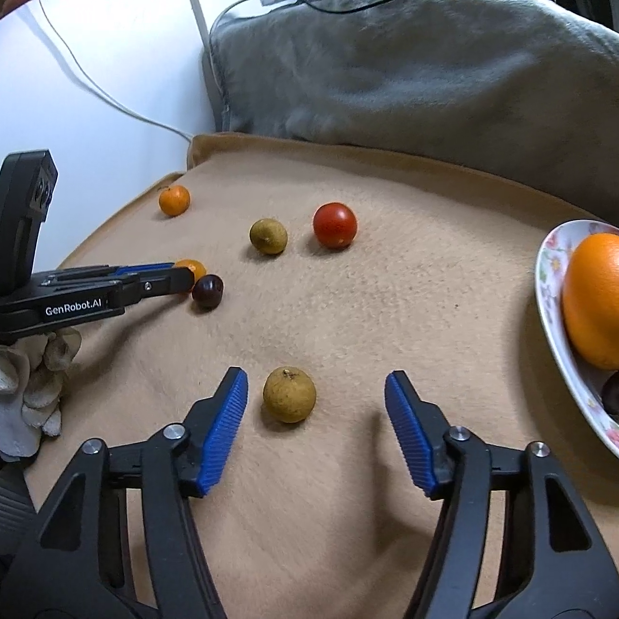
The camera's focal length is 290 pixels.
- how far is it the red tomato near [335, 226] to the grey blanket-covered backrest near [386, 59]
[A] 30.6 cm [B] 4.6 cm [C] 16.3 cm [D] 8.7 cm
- C
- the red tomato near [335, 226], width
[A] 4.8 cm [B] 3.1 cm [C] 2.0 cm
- B
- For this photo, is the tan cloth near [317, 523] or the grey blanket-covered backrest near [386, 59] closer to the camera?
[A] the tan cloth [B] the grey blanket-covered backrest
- A
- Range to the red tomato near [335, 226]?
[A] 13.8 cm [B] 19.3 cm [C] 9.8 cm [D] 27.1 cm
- B
